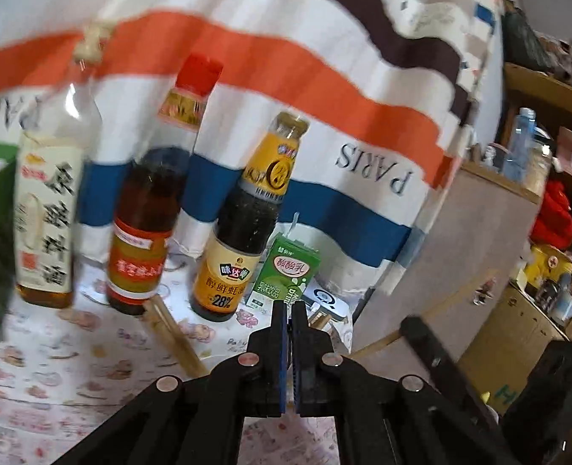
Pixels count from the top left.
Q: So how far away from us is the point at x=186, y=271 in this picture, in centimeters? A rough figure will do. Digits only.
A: 34
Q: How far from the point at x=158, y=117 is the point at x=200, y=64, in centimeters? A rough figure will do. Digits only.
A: 6
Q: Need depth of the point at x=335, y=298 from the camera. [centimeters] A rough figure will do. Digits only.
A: 45
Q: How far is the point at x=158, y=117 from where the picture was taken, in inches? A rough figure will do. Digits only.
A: 7
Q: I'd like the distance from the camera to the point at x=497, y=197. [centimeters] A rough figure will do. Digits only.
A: 30
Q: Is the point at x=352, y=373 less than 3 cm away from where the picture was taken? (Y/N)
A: N
